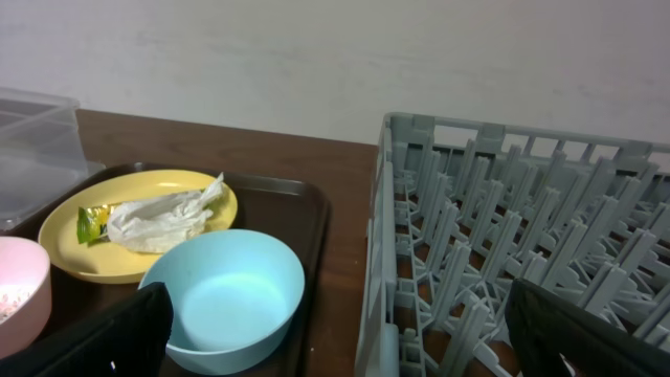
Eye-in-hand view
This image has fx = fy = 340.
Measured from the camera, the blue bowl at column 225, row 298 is 0.288 meters away.
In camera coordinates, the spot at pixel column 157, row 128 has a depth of 0.597 meters.
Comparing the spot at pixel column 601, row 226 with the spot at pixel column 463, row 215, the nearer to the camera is the spot at pixel column 601, row 226.
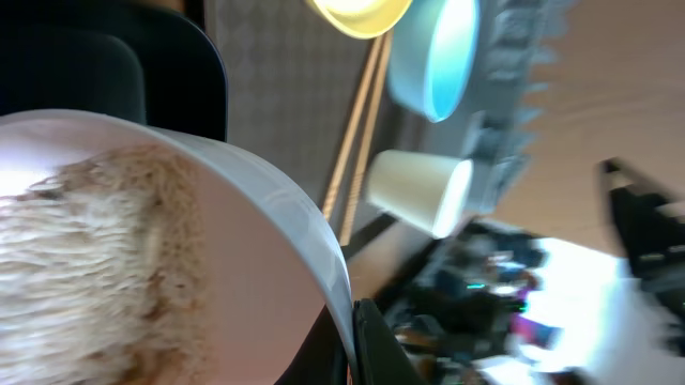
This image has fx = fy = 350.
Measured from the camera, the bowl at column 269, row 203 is 0.076 meters away.
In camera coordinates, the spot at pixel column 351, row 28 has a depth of 0.240 meters.
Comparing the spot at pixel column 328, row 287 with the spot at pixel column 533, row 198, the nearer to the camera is the spot at pixel column 328, row 287.
